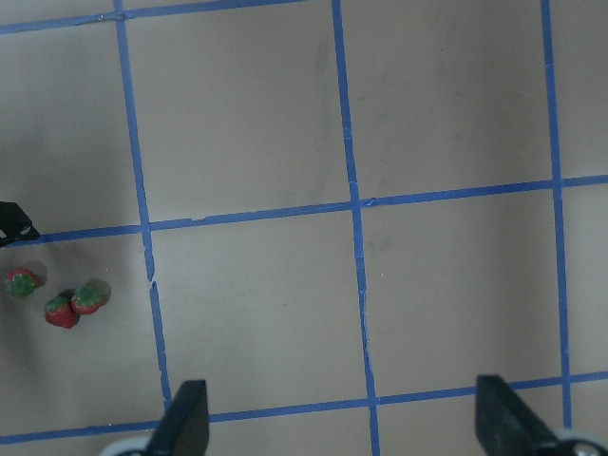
Check: the small red strawberry seen at (60, 313) lies to the left of the end effector? Yes or no? -> Yes.
what's the forward distance to the small red strawberry seen at (60, 313) from the fingertips along the gripper's axis -> 32.1 cm.
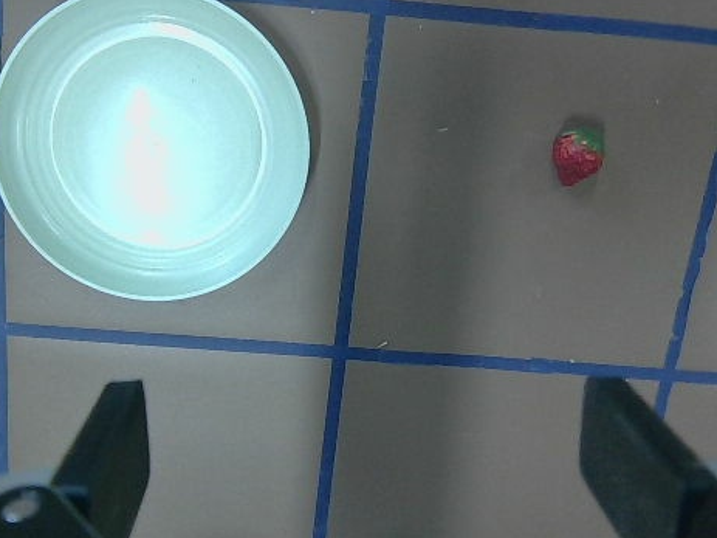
Check: the plate seen at (149, 127) lies to the left of the end effector? Yes or no? -> Yes.
what's the forward distance to the plate seen at (149, 127) from the fingertips along the gripper's axis -> 31.4 cm.
